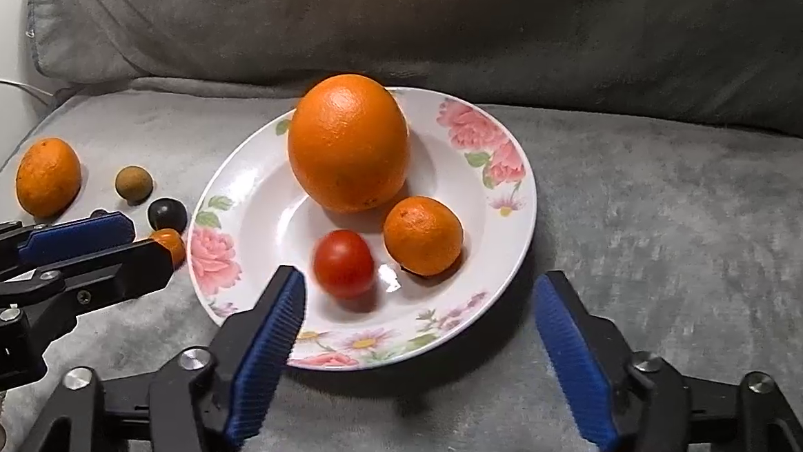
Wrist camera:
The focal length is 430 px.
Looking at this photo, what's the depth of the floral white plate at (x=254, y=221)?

228 millimeters.

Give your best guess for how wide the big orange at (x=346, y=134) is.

62 millimeters.

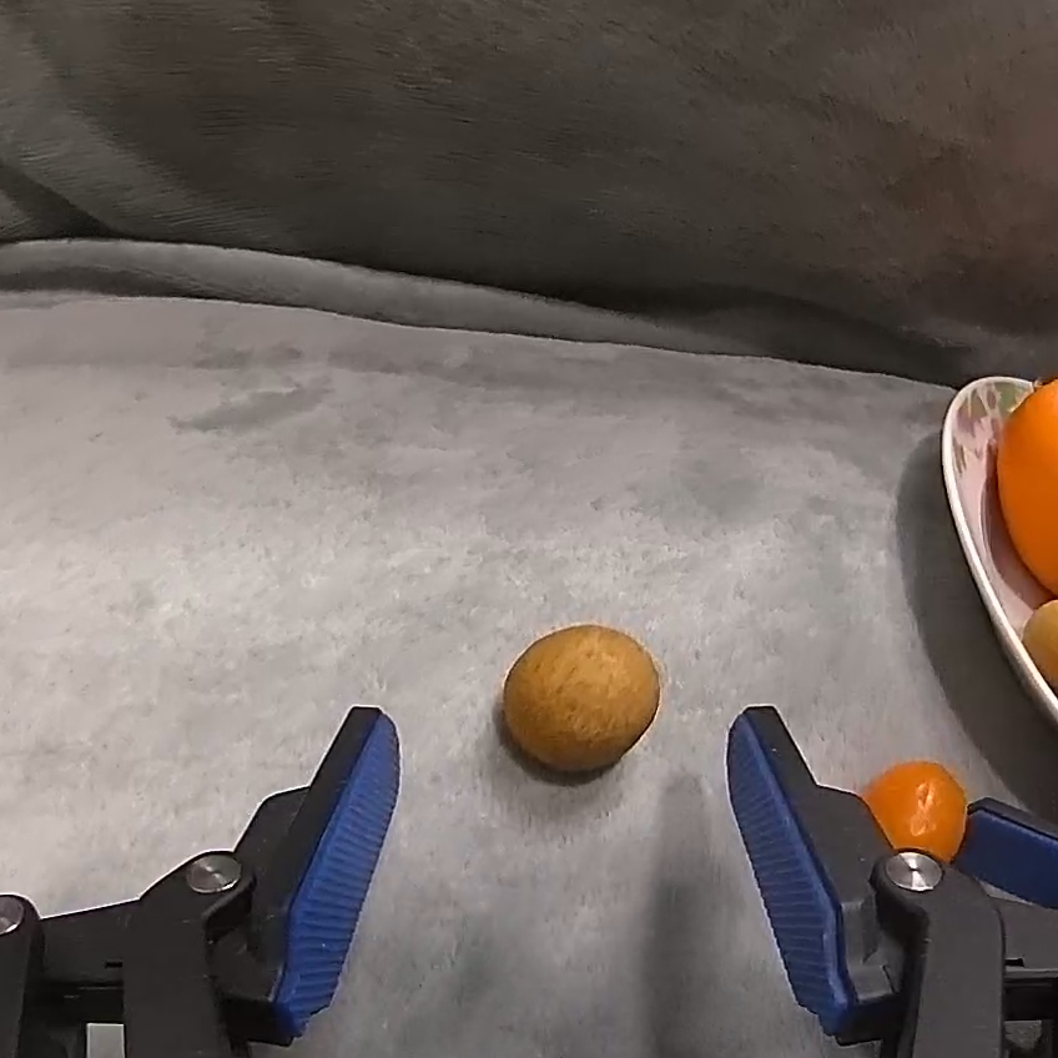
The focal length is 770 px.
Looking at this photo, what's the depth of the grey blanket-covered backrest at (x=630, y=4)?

149 millimeters.

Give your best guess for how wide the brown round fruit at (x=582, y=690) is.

28 millimeters.

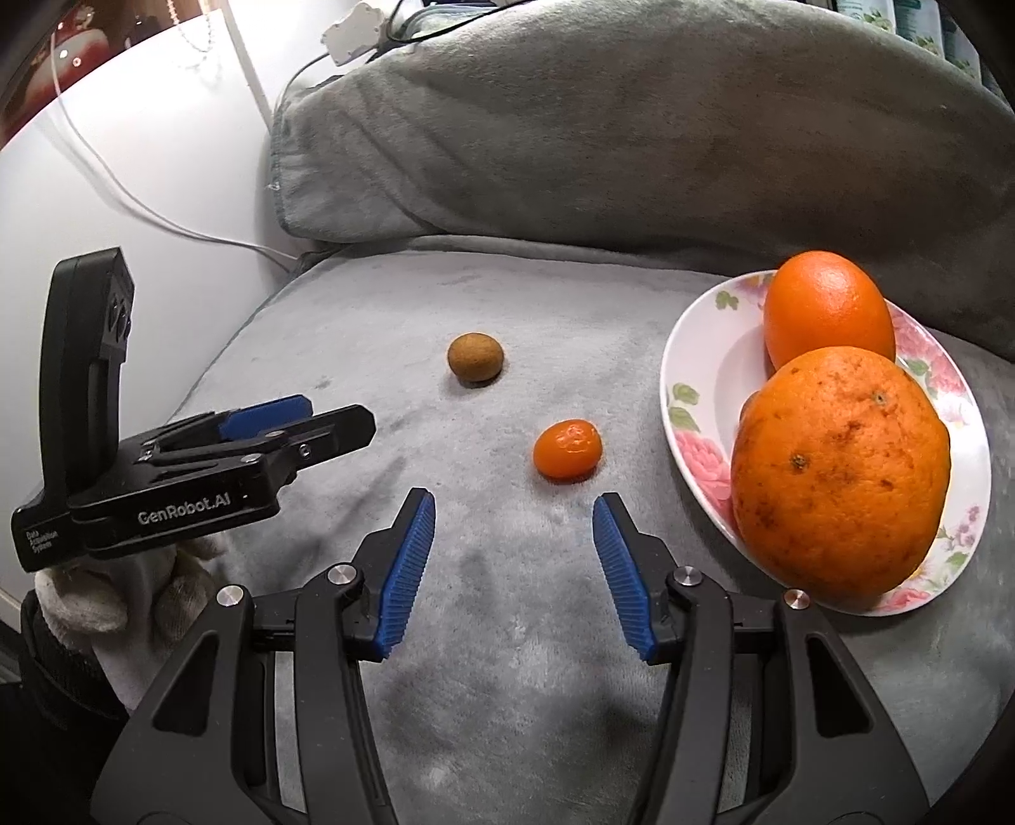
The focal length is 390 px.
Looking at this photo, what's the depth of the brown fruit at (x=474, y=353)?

201 millimeters.

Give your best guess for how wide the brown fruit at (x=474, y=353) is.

30 millimeters.

